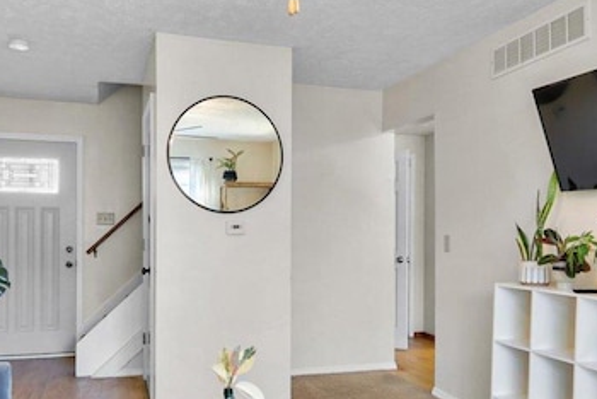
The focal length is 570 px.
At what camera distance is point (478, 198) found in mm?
3752

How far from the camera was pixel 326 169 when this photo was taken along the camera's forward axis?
489 cm

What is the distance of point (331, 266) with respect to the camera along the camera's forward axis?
482cm

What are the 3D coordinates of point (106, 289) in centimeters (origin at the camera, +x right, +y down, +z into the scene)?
(-186, 88, 554)

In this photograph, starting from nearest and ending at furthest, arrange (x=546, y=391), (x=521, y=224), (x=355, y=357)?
(x=546, y=391)
(x=521, y=224)
(x=355, y=357)

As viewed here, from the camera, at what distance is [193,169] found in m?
3.68

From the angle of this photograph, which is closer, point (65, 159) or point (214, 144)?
point (214, 144)

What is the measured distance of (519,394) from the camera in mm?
3028

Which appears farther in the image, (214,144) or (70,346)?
(70,346)

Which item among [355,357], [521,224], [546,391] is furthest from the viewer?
[355,357]

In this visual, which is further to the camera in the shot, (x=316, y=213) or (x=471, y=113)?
(x=316, y=213)

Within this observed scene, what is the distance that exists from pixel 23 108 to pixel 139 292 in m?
2.17

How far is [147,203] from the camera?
4422 mm

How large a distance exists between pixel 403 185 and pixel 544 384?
349cm

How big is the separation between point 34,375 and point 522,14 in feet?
14.7

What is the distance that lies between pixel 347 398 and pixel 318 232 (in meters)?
1.41

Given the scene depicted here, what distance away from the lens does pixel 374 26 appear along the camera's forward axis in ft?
11.6

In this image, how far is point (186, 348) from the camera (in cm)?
361

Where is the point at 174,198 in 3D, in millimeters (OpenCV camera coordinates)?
(-782, 2, 3659)

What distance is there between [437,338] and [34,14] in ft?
11.0

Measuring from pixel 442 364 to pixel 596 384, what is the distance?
1608 millimetres

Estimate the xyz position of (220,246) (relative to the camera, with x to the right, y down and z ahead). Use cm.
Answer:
(-50, 31, 374)

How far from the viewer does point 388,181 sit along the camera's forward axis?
5016mm
